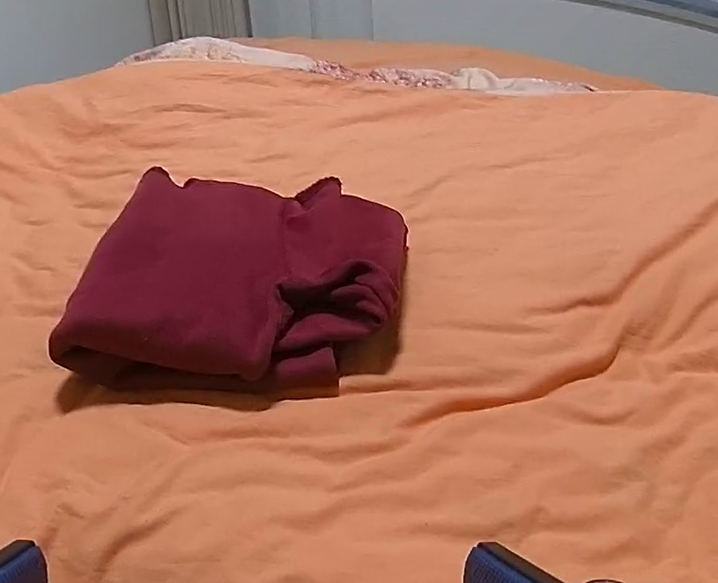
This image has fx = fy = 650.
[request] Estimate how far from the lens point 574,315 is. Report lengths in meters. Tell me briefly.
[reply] The z-distance from the camera to point 574,315 is 0.510 metres.
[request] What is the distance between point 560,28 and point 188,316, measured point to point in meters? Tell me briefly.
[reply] The direct distance between point 560,28 and point 188,316 works out to 2.590 metres.
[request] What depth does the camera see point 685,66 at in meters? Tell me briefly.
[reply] Point 685,66 lies at roughly 2.407 metres from the camera.
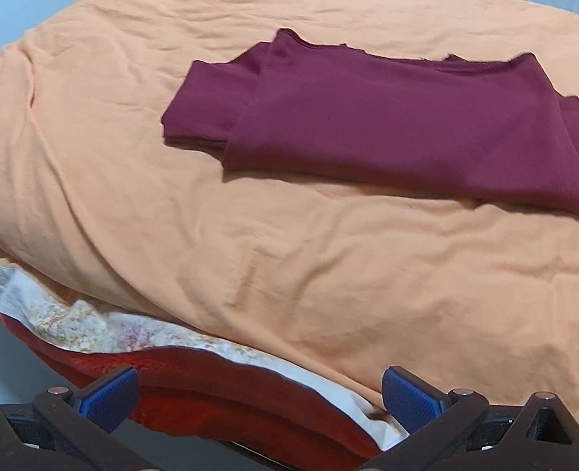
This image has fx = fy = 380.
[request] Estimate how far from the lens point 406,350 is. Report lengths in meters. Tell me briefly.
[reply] The z-distance from the camera to point 406,350 is 0.260 metres.
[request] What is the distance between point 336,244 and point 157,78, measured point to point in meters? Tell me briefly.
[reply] The direct distance between point 336,244 and point 157,78 works out to 0.371 metres.
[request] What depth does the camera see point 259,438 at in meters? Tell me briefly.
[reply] Point 259,438 lies at roughly 0.298 metres from the camera.
